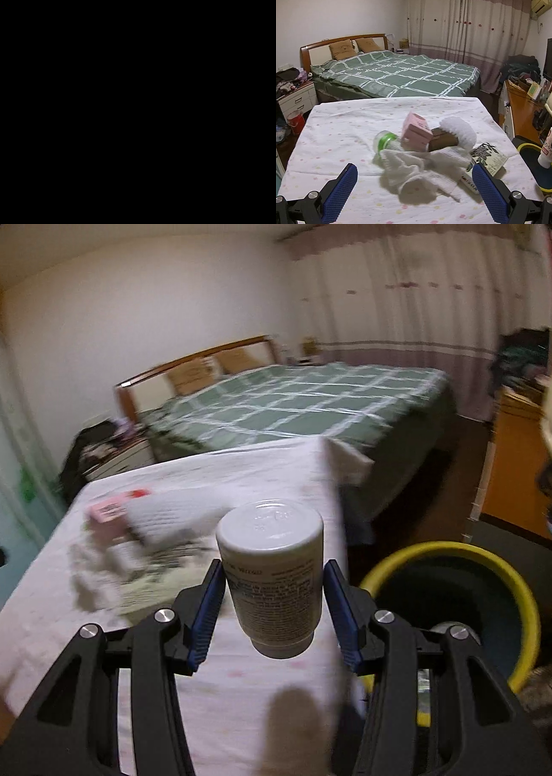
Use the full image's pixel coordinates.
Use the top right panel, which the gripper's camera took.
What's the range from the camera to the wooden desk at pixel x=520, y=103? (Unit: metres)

1.076 m

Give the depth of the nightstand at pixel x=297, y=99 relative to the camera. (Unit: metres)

1.359 m

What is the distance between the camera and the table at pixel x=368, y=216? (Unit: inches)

6.7 in

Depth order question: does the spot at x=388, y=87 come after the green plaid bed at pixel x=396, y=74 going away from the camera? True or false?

false

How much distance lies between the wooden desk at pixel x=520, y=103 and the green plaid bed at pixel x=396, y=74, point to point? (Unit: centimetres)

129.3 cm

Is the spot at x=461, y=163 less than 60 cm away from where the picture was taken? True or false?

true

